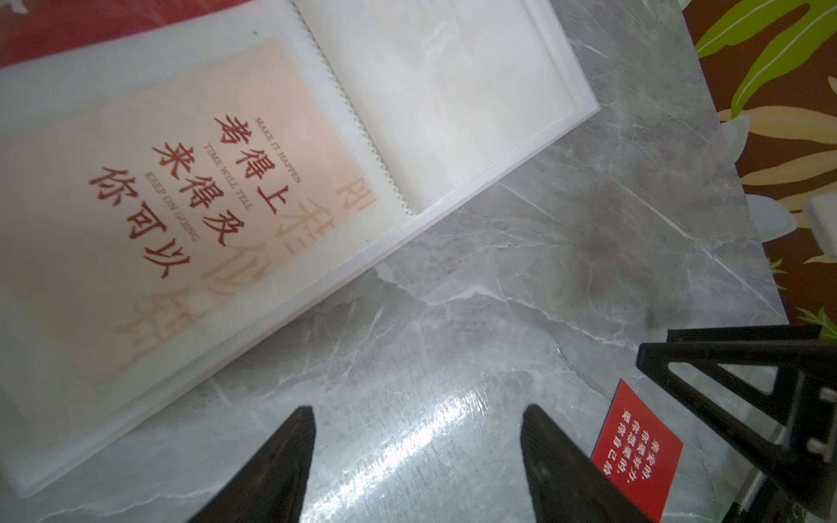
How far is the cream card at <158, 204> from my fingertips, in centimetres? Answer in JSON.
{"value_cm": 14.2}
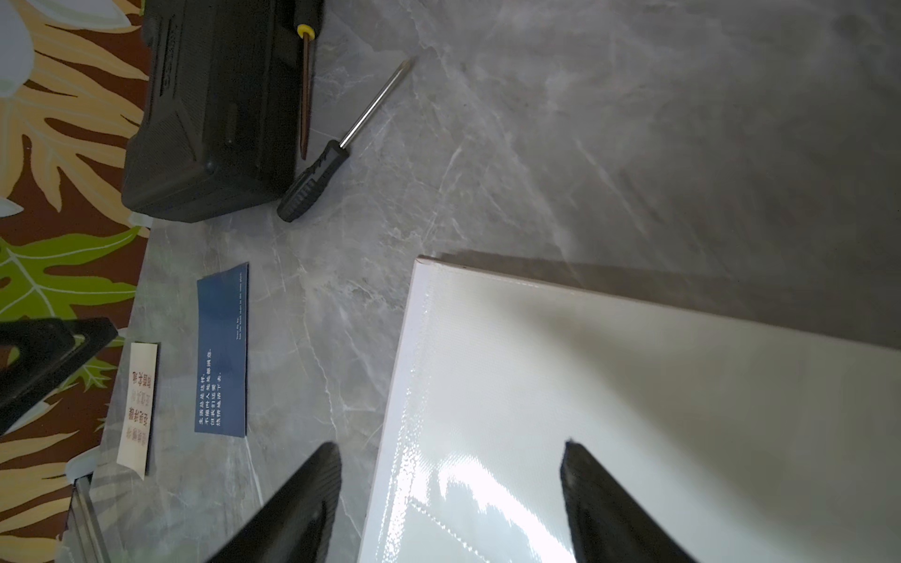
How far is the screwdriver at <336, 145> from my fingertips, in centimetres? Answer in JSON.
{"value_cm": 21.0}
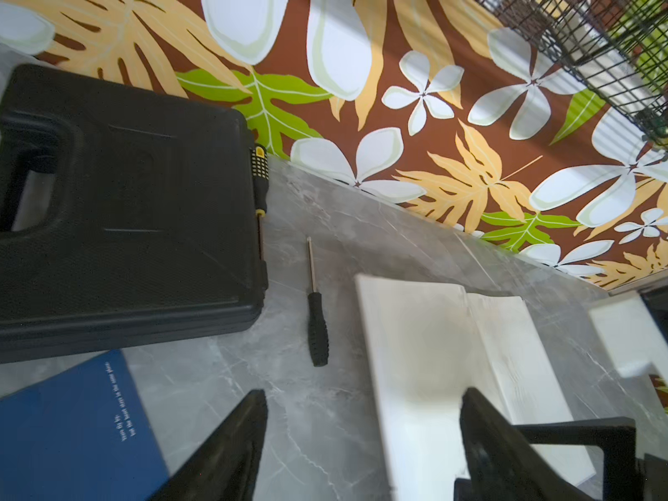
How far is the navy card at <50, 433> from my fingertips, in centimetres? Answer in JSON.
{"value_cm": 25.0}
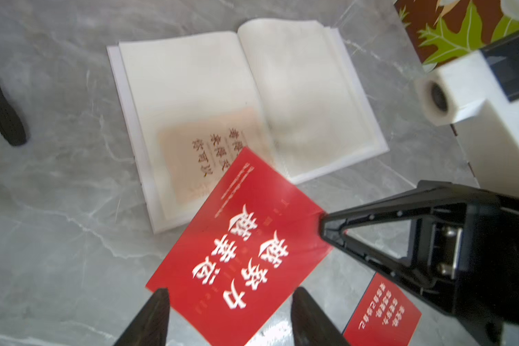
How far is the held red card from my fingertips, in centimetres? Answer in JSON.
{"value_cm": 8.6}
